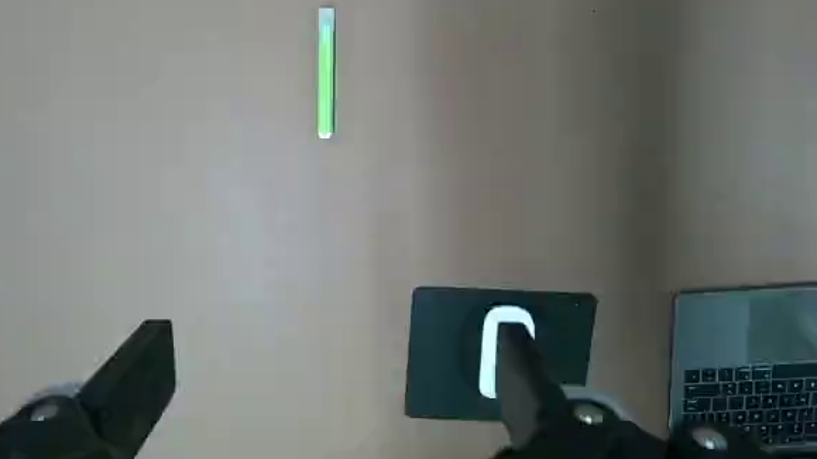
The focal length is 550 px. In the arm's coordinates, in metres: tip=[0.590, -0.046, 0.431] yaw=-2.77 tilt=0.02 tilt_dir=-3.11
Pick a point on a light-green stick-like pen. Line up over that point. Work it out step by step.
Light-green stick-like pen: at (326, 13)
Going straight down, the gripper lands at: (357, 145)
Error right in the image ≈ -0.031 m
Error up in the image ≈ 0.136 m
Image right, in the arm's axes = (cos(yaw), sin(yaw)) = (cos(-2.77), sin(-2.77)) = (-0.932, -0.363)
Image up, in the arm's axes = (-sin(yaw), cos(yaw)) = (0.363, -0.932)
Move = error right × image right + error up × image up = -0.031 × (-0.932, -0.363) + 0.136 × (0.363, -0.932) = (0.078, -0.115) m
Target = tip + move = (0.590, -0.046) + (0.078, -0.115) = (0.668, -0.161) m
Distance to move = √(0.078² + (-0.115)²) = 0.139 m
Lined up before the move (within 0.02 m)? 0.139 ≥ 0.02, so no
